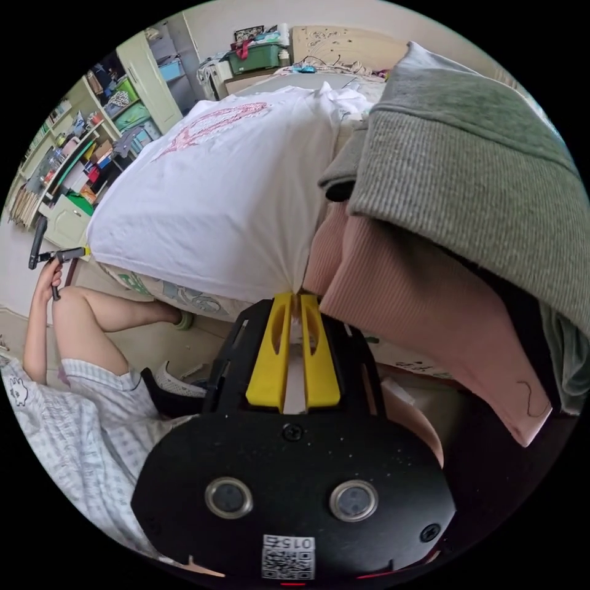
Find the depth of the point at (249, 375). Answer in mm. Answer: Looks like 68 mm.
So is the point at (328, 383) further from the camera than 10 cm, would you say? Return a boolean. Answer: False
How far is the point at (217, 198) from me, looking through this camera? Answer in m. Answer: About 0.171 m.
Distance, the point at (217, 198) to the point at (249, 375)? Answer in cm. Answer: Somewhere around 19.6 cm.
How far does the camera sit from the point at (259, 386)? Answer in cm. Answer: I'd say 6.3 cm.
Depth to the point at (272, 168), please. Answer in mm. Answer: It's 168 mm away.
